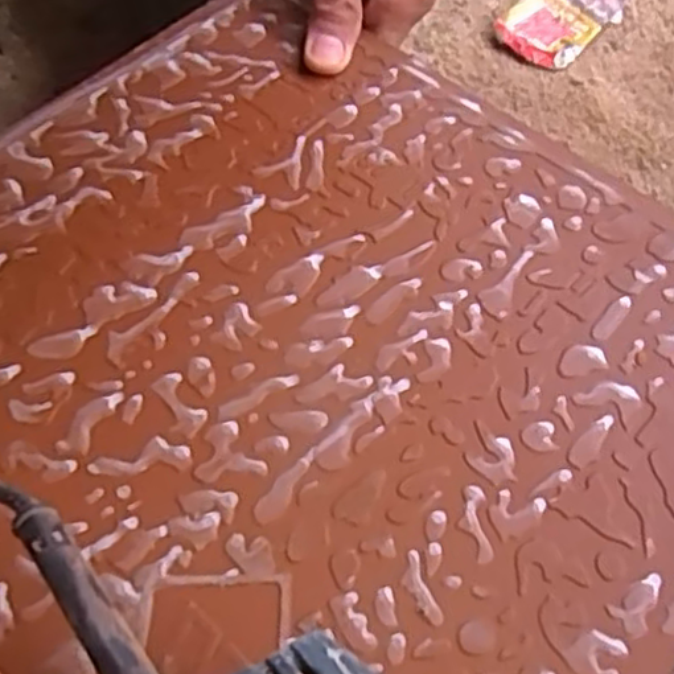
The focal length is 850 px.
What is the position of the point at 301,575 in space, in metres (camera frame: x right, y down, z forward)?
(-0.011, 0.078, 0.276)

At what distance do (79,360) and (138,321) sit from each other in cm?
2.6

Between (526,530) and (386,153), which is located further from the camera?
(386,153)

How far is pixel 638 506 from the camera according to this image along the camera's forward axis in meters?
0.280

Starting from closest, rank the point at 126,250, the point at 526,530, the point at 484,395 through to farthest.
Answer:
the point at 526,530, the point at 484,395, the point at 126,250

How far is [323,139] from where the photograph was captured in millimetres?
386

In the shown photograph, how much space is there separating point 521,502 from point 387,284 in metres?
0.104

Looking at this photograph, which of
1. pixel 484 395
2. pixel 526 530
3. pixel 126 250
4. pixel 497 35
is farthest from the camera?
pixel 497 35

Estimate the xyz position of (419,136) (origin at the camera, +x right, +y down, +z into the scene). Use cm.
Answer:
(3.9, -9.1, 38.5)

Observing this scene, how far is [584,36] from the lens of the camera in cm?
52.5

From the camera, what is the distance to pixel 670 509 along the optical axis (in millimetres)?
278

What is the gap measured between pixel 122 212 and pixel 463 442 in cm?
18.0

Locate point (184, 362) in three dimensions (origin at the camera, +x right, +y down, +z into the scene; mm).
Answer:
(-57, 10, 326)

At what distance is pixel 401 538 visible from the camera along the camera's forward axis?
11.02 inches

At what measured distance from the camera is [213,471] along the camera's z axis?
0.984 ft

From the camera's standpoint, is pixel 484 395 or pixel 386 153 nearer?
pixel 484 395

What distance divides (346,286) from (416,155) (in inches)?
3.09

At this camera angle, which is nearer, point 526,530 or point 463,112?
point 526,530

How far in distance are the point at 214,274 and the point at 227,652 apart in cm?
15.1

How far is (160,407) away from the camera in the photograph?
31.6cm

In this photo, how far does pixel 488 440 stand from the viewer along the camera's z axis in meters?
0.298

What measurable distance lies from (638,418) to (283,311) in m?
0.141

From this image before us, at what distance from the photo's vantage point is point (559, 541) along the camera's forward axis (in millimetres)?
275
